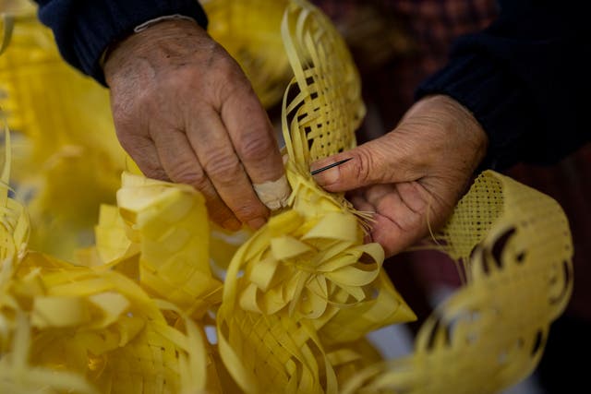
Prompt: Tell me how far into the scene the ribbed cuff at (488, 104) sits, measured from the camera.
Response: 61.8 centimeters.

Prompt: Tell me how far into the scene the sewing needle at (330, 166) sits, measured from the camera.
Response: 56.4 centimeters.

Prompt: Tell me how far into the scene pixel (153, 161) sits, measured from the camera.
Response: 58.0 centimeters.

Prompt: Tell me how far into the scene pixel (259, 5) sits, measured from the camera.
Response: 76.8 centimeters.

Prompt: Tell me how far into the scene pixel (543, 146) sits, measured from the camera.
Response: 66.7 centimeters.

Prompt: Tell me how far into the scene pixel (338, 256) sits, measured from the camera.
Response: 54.1 centimeters.

